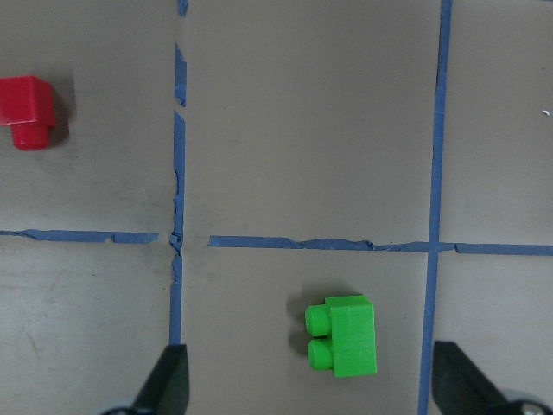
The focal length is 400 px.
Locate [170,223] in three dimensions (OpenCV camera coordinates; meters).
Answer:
(-0.101, 0.017, 0.362)

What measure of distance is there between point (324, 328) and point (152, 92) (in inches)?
10.14

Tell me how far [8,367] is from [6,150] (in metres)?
0.20

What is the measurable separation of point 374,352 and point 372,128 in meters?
0.20

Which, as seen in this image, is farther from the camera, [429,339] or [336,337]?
[429,339]

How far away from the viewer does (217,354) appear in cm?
37.4

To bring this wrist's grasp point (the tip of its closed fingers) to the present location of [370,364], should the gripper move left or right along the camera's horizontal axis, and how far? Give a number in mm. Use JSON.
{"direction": "right", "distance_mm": 66}

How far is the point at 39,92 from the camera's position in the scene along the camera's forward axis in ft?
1.06

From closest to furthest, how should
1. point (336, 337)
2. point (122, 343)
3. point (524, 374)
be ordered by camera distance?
point (336, 337) → point (122, 343) → point (524, 374)

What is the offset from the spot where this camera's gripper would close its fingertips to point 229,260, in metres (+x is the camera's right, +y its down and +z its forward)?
(-0.059, -0.009, 0.209)

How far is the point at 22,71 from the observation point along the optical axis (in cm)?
34.5

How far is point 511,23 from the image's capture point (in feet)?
1.21

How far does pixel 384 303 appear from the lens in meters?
0.38

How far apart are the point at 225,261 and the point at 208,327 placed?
0.06 m

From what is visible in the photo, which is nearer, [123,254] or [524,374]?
[123,254]

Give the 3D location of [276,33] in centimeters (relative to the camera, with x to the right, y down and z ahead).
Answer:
(-0.5, -15.3, 35.6)

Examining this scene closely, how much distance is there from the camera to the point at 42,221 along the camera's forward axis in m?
0.35

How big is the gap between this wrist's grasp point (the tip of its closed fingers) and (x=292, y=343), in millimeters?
229

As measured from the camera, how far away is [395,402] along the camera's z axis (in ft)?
1.27

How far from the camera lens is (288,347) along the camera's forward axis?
0.38 m

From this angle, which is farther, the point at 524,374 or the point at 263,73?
the point at 524,374

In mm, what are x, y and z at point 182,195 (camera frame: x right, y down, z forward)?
(-89, -8, 361)

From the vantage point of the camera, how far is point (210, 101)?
1.170 ft

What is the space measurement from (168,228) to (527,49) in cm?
37.3

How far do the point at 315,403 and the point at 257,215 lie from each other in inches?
7.46

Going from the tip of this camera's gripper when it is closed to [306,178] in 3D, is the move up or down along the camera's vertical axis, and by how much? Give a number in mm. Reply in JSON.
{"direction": "up", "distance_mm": 84}

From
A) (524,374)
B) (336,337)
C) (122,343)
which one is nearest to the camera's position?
(336,337)
